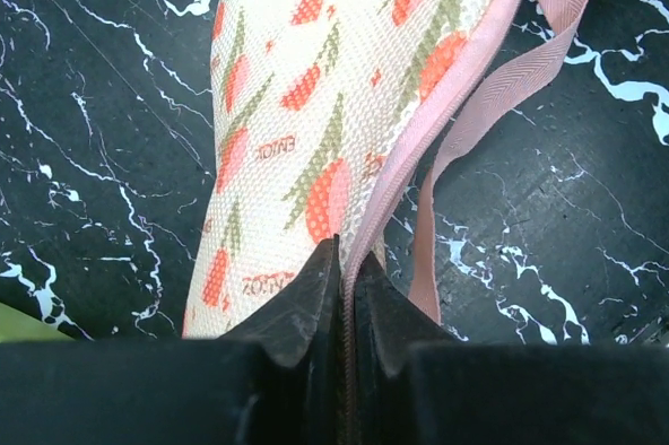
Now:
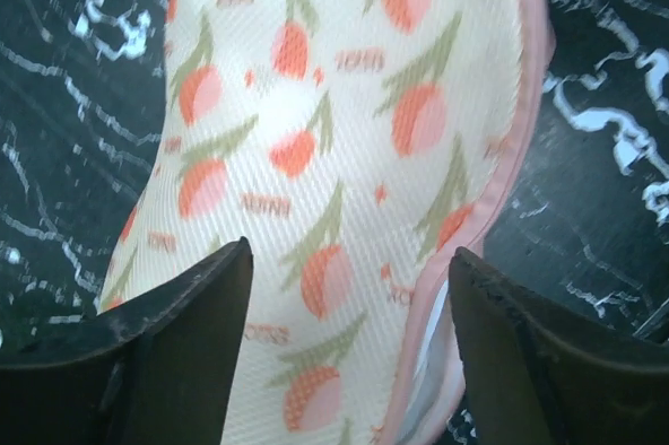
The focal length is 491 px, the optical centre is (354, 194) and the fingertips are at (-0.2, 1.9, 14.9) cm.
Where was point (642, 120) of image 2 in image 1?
out of view
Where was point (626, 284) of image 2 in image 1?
[662, 252]
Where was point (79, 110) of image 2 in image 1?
[144, 63]
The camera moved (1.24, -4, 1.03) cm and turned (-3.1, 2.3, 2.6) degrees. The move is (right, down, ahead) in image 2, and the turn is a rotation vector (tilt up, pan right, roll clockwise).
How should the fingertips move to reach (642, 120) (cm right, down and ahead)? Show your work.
Match in image 1: out of view, so can't triangulate
Depth by eye ~ 27.1 cm
Right of the camera ~ 16.1 cm
Down from the camera ~ -4.1 cm
Offset = (right, down, depth) - fingertips = (16.1, -4.1, 27.1) - (-0.2, 1.9, 14.9) = (16.3, -6.0, 12.2) cm
Is that point where the fingertips would close? no
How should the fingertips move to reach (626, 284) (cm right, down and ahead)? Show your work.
Match in image 1: (662, 252)
Lens distortion: small
Corrected for the turn = (662, 252) rotated by (3.1, -2.3, -2.6) degrees = (636, 211)
Shift in y = 211 - 284 = -73 px
Pixels from centre = 211 - 194 = 17 px
Depth = (focal length * move down - pixels from centre * move ahead) / shift = (491 * (-4) - 17 * 1.03) / (-73) = (-1964 - 17.51) / (-73) = -1981.51 / (-73) = 27.1 cm
Right of the camera ~ 15.2 cm
Down from the camera ~ 5.0 cm
Offset = (right, down, depth) - fingertips = (15.2, 5.0, 27.1) - (-0.2, 1.9, 14.9) = (15.4, 3.1, 12.2) cm
Is that point where the fingertips would close? no
